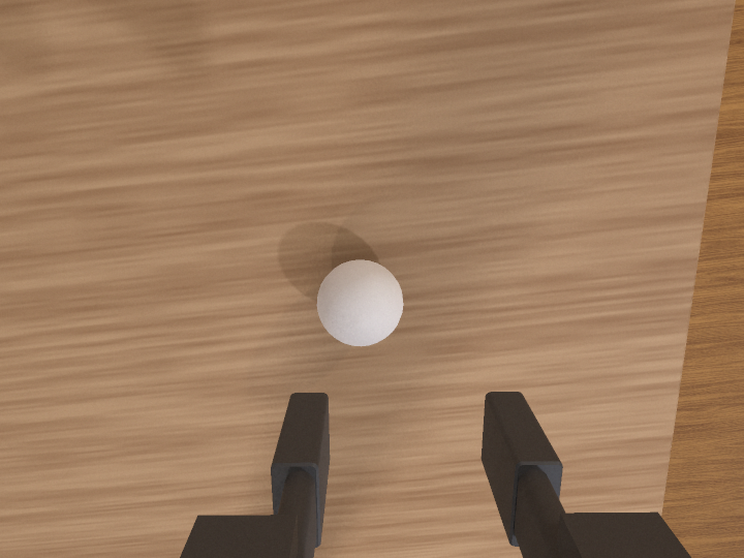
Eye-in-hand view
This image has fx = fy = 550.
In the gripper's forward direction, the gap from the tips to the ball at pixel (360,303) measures 9.6 cm.
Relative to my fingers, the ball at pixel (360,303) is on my left.
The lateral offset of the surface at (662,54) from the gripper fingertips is 11.3 cm right.
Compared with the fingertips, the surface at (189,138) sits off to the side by 8.8 cm left.
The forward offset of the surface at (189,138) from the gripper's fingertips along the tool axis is 12.5 cm.
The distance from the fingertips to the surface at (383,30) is 16.2 cm.
